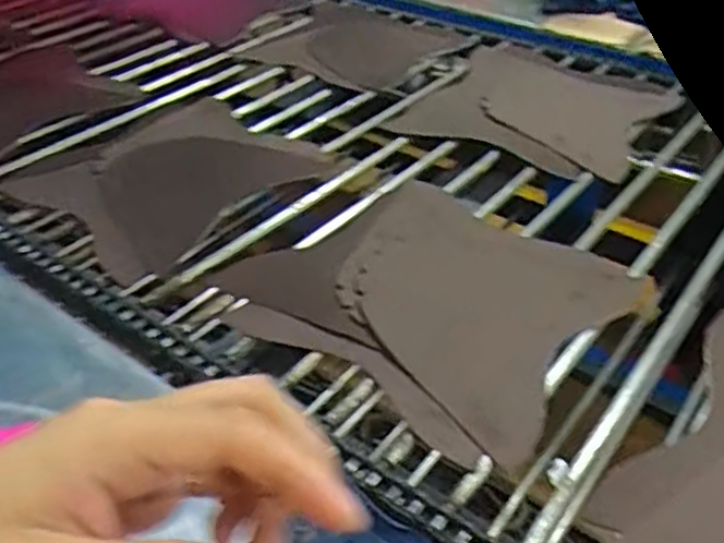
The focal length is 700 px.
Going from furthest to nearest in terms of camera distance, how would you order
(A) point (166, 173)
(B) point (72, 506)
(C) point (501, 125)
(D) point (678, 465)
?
(C) point (501, 125)
(A) point (166, 173)
(D) point (678, 465)
(B) point (72, 506)

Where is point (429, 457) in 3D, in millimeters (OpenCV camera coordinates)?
(50, 138, 518)

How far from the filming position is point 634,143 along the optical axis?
0.876m

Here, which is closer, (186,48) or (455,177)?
(455,177)

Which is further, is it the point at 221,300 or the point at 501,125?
the point at 501,125

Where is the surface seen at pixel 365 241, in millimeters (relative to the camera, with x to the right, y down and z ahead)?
(4, -30, 703)

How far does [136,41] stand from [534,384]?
0.954 m

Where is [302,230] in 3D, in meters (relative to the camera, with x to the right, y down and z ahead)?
(-0.066, -0.046, 0.781)

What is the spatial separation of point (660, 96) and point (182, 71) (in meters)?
0.698

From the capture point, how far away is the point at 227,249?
70.9cm

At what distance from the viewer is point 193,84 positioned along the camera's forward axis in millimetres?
1073

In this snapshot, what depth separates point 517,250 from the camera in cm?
70.5

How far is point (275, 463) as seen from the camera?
0.624 ft

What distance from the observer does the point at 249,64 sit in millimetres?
1150

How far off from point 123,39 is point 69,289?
2.165ft

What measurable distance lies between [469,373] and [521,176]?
346 millimetres

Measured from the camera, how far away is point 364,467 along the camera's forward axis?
0.513 m

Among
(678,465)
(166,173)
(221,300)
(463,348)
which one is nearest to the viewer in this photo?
(678,465)

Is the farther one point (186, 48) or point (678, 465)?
point (186, 48)

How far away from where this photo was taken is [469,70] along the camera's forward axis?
1.070 meters

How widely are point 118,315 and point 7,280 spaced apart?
115mm

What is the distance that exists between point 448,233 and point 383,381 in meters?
0.214

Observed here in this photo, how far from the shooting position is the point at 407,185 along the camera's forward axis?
31.92 inches
